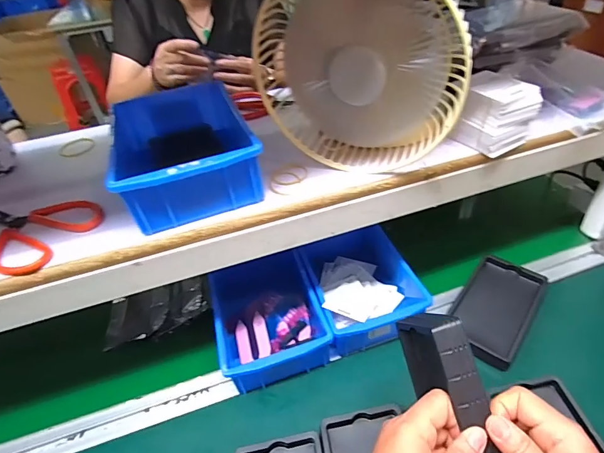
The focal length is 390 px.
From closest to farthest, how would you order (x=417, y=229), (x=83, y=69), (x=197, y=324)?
(x=197, y=324) → (x=417, y=229) → (x=83, y=69)

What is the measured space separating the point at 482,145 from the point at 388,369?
297 millimetres

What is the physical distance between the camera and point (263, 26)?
0.351 meters

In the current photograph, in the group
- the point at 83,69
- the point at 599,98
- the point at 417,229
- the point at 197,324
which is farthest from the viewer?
the point at 83,69

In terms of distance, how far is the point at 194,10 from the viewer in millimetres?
904

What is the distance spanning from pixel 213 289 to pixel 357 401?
23.7cm

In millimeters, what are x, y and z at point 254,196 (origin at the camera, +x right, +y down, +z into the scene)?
(-45, -29, 380)

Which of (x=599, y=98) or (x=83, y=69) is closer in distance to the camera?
(x=599, y=98)

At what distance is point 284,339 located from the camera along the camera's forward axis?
0.505 m

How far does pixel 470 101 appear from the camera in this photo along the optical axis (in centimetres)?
40.1

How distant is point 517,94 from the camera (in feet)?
1.238

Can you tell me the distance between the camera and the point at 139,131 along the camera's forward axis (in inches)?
18.82

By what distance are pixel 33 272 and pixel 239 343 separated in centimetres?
24.7

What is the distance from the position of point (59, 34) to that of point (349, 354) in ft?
8.209

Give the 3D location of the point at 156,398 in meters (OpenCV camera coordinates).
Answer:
(-0.180, 0.214, 0.493)

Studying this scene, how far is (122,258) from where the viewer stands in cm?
36.4

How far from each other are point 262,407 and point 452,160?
357 millimetres

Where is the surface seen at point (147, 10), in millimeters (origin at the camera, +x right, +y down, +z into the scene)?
(-351, -492, 916)

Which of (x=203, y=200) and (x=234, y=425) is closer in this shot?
(x=203, y=200)

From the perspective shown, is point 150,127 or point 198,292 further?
point 198,292

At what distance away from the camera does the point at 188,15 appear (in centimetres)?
90.9

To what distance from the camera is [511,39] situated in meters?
0.532

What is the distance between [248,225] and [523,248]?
1.669 ft
